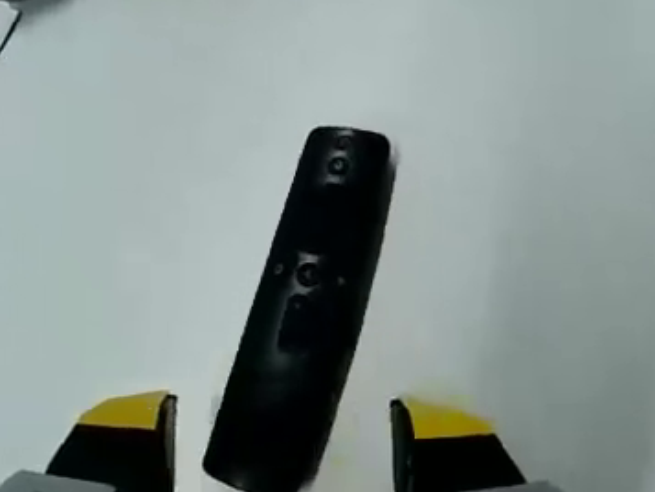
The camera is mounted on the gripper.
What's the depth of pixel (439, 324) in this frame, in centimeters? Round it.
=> Depth: 15 centimeters.
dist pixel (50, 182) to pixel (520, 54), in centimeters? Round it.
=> It comes to 30 centimeters.
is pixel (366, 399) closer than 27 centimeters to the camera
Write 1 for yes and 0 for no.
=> 1
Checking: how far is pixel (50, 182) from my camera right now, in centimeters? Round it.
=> The camera is 19 centimeters from pixel (50, 182).
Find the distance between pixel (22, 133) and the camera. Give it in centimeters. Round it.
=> 22 centimeters, roughly.
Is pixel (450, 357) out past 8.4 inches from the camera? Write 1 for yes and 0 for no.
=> 0
